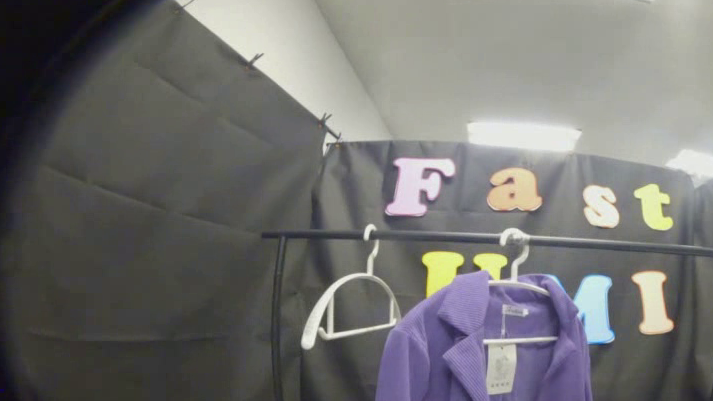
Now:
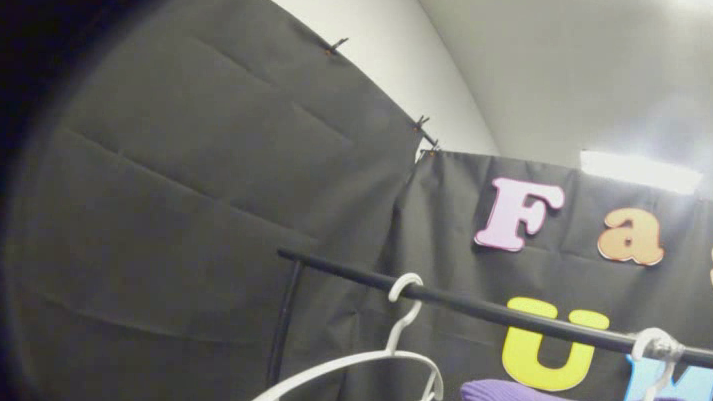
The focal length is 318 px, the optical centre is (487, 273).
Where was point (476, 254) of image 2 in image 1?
[388, 223]
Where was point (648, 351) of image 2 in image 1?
[504, 243]
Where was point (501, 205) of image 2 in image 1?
[403, 180]
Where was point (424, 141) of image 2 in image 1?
[328, 135]
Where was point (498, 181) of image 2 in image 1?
[398, 161]
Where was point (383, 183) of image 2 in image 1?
[301, 177]
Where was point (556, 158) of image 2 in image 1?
[445, 135]
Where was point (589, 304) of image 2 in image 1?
[488, 249]
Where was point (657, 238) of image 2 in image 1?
[535, 188]
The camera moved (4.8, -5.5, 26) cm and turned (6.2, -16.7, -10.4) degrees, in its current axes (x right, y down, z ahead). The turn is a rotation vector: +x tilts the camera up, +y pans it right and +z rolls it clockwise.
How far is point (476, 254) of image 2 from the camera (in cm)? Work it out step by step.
Match in image 1: (388, 223)
Lens distortion: too large to triangulate
Depth: about 113.7 cm
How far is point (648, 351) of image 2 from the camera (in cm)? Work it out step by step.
Match in image 1: (504, 243)
Lens distortion: too large to triangulate
Depth: about 23.3 cm
